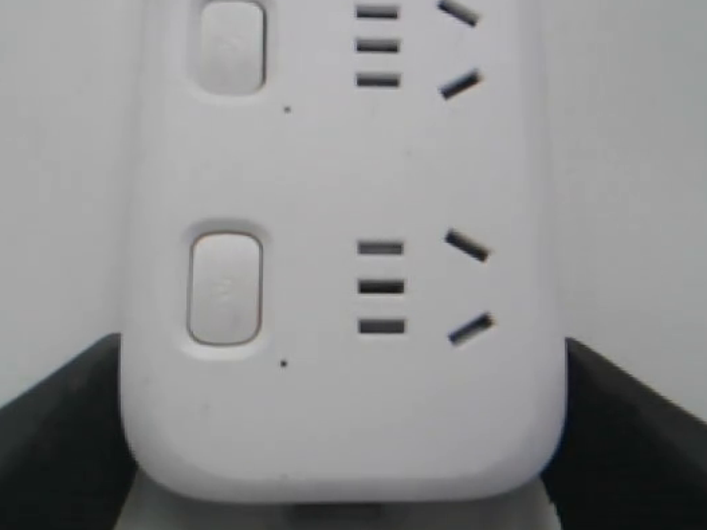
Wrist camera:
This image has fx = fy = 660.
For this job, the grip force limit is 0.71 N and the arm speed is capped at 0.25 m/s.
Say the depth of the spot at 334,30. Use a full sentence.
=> Measured from the camera, the spot at 334,30 is 10 centimeters away.
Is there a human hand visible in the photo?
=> No, there is no human hand in view.
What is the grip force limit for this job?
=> The grip force limit is 0.71 N.
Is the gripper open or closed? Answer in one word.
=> Open
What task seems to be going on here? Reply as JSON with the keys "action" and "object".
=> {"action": "grasping or handling", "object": "white power strip"}
